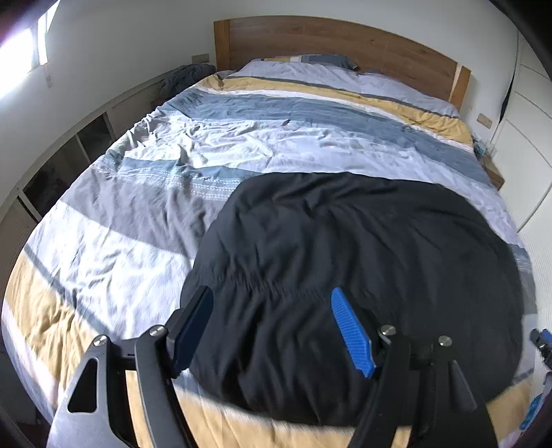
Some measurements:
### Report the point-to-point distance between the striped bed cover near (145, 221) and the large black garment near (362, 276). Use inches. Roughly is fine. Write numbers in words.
seventeen inches

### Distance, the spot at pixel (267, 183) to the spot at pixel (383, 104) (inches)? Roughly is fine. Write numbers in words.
forty-one inches

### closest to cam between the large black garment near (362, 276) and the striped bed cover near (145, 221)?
the large black garment

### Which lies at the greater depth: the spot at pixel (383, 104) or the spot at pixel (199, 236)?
the spot at pixel (383, 104)

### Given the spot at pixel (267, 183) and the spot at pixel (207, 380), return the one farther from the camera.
the spot at pixel (267, 183)

